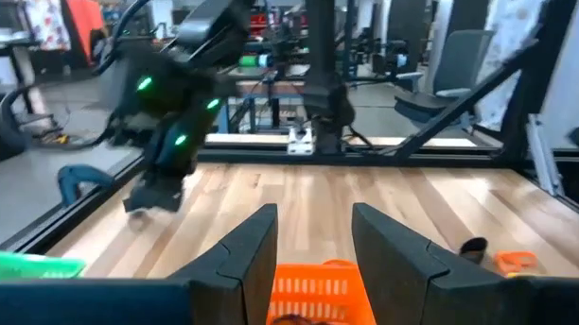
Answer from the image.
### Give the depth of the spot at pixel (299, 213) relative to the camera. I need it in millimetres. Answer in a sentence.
The spot at pixel (299, 213) has a depth from the camera of 456 millimetres.

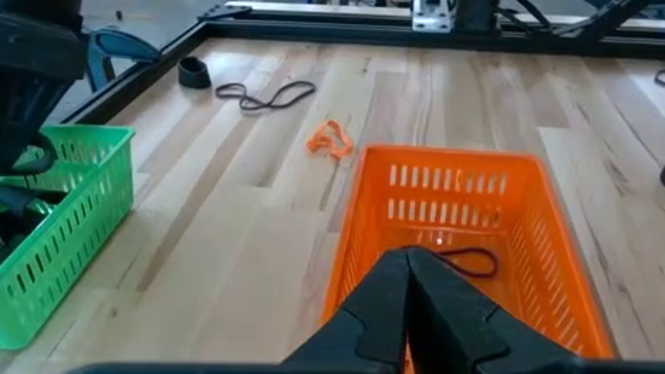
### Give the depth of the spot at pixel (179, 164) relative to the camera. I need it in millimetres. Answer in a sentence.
The spot at pixel (179, 164) has a depth from the camera of 391 millimetres.

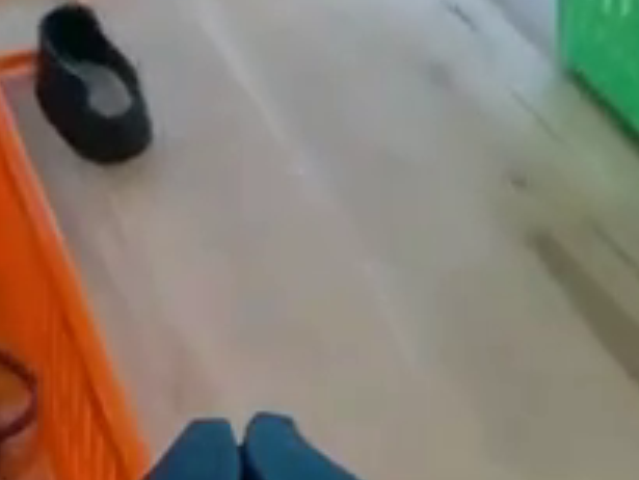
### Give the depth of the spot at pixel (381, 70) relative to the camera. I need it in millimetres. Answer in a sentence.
The spot at pixel (381, 70) has a depth from the camera of 316 millimetres.

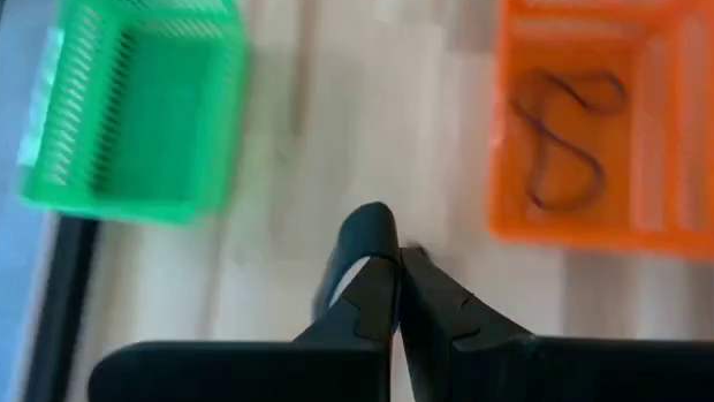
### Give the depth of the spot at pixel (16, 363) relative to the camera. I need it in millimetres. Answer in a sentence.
The spot at pixel (16, 363) has a depth from the camera of 260 millimetres.

